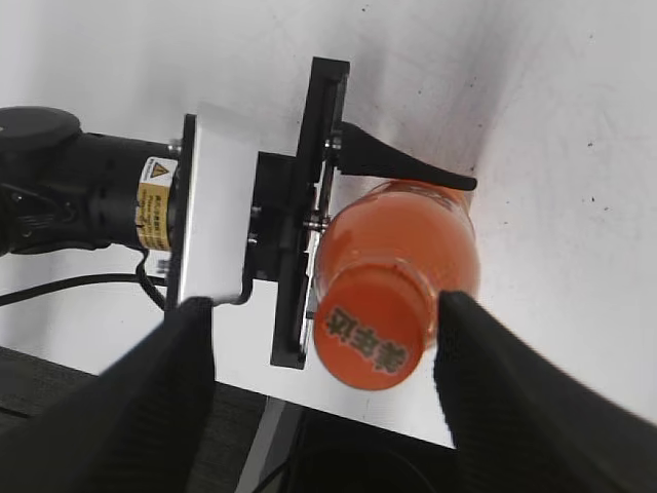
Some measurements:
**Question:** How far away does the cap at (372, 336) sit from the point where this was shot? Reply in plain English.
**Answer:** Around 12 cm.

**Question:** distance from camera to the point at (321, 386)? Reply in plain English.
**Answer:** Roughly 39 cm.

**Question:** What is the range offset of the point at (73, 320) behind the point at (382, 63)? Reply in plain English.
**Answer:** 9 cm more distance.

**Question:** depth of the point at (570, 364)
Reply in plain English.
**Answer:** The point at (570, 364) sits about 34 cm away.

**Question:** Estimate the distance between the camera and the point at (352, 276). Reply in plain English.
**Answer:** Approximately 13 cm.

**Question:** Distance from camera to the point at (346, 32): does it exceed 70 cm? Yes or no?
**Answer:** No

